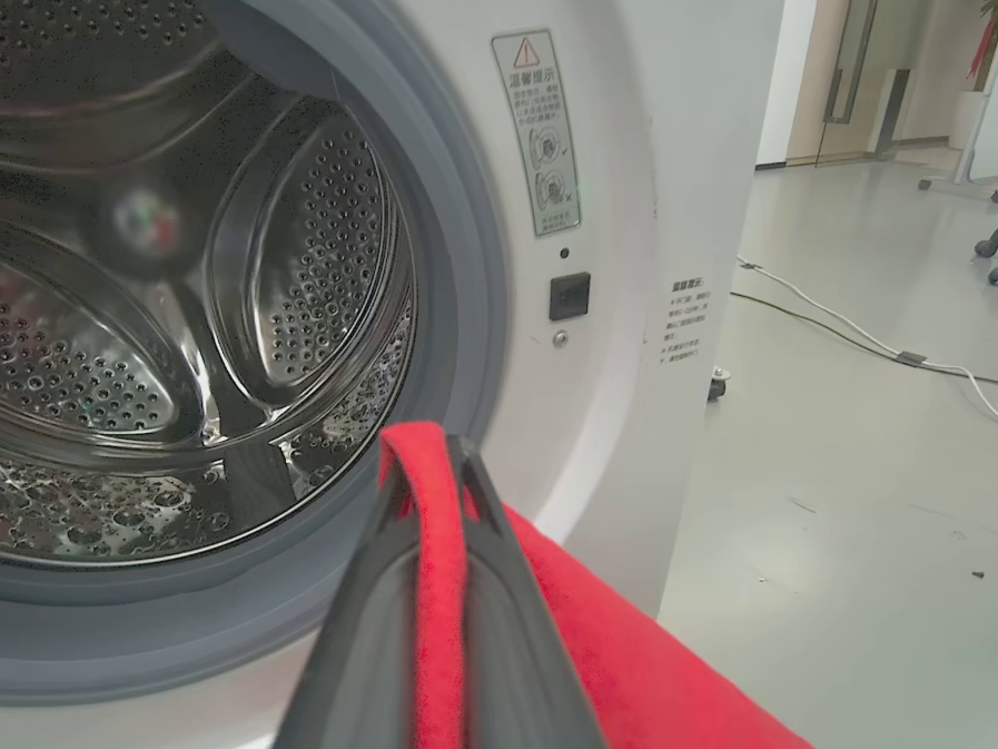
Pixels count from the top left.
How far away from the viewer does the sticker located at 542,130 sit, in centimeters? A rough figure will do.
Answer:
20 centimeters
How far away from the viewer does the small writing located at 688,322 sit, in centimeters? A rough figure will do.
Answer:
26 centimeters
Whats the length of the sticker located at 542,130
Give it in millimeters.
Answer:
72 millimeters
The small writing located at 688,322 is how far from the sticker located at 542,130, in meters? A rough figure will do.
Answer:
0.12 meters
